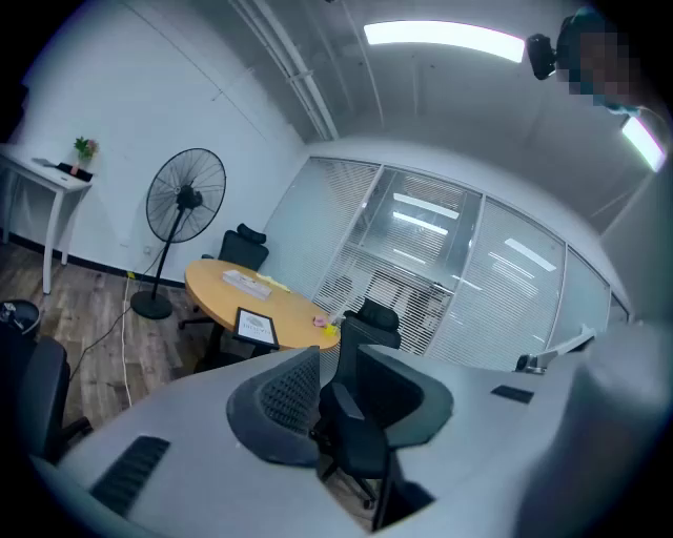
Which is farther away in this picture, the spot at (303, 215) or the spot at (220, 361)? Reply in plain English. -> The spot at (303, 215).
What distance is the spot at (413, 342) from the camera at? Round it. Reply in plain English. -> Approximately 1.1 meters.
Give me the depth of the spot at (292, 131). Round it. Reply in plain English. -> The spot at (292, 131) sits about 1.8 meters away.
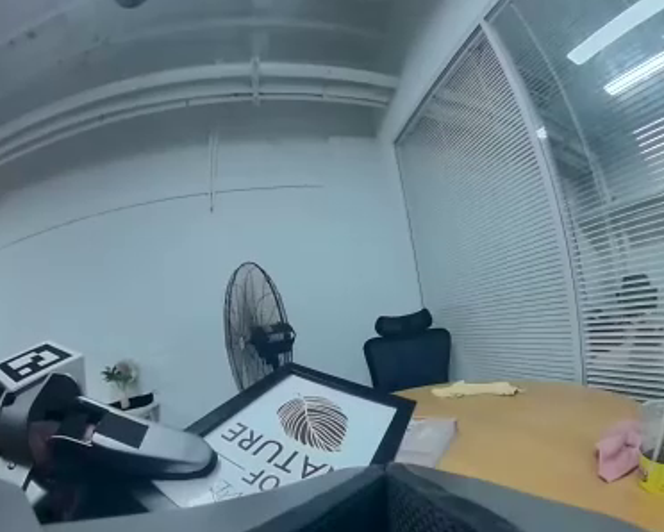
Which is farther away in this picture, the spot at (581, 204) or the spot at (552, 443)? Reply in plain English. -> The spot at (581, 204).
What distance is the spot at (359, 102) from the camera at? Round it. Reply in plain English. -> Approximately 2.1 meters.
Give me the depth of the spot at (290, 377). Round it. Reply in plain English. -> The spot at (290, 377) sits about 0.3 meters away.
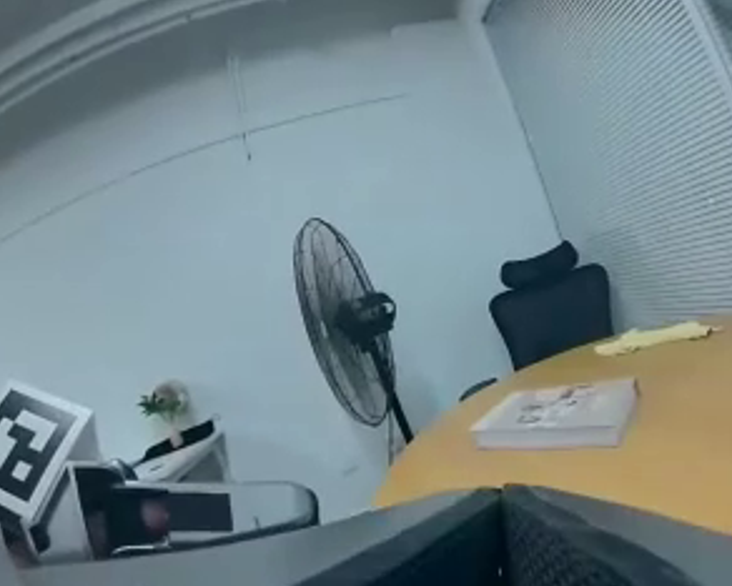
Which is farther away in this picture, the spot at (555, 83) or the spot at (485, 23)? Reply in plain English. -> The spot at (485, 23).
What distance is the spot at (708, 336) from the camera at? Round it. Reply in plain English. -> Approximately 0.6 meters.
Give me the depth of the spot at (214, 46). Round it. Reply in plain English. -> The spot at (214, 46) sits about 2.1 meters away.
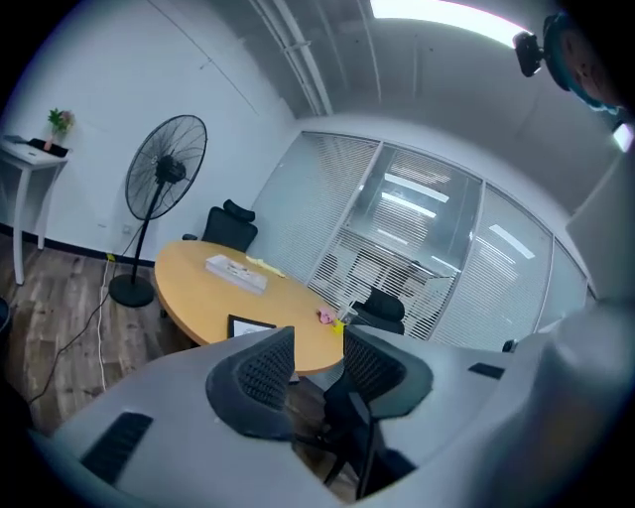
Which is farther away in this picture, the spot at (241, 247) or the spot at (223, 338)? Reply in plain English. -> The spot at (241, 247).
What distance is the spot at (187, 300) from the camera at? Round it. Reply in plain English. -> Approximately 0.3 meters.
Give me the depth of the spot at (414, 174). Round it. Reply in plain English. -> The spot at (414, 174) sits about 1.2 meters away.
